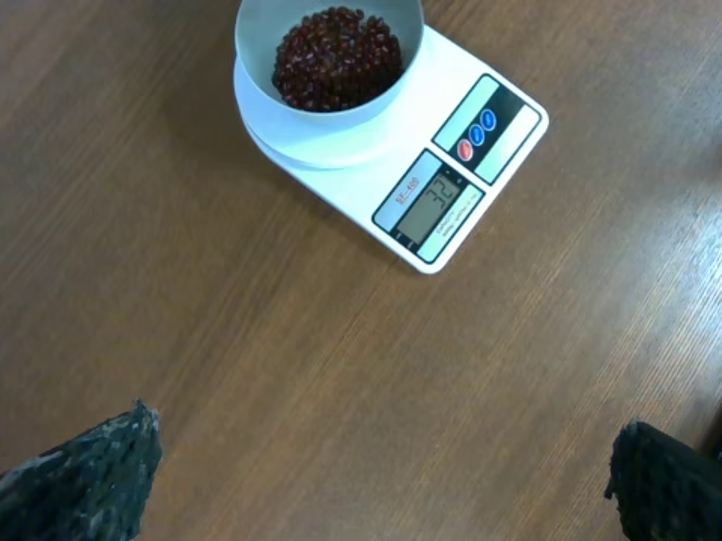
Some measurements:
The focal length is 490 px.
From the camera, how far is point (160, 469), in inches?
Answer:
about 14.3 inches
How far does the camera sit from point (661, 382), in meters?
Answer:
about 0.330 meters
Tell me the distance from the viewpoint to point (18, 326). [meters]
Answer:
about 0.397 meters
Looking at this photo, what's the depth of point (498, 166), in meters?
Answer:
about 0.353 meters
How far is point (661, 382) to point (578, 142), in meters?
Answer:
about 0.187 meters
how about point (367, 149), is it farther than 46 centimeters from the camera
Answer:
no
